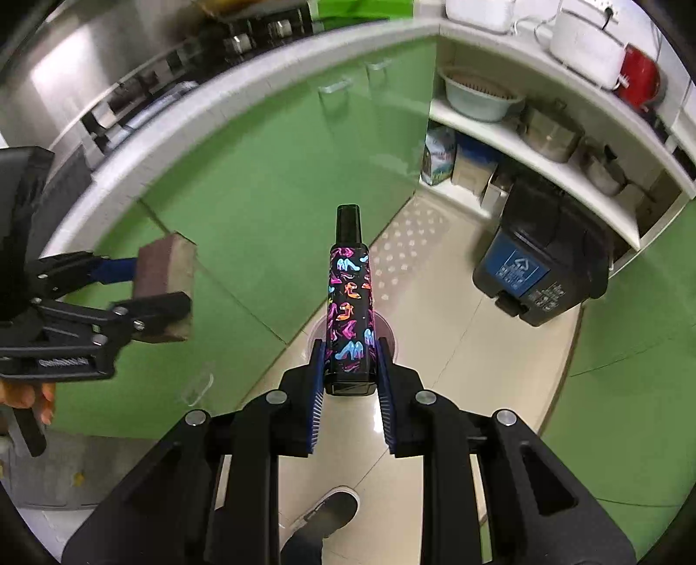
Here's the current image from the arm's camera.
Could you check which is nearer to the camera, point x=490, y=282 or point x=244, y=76? -> point x=244, y=76
Could you check which is nearer to the camera, point x=429, y=407 or point x=298, y=327? -> point x=429, y=407
Could you check which is nearer to the camera, point x=481, y=310 or point x=413, y=82? -> point x=413, y=82
What's the depth to point x=545, y=148? -> 637 mm
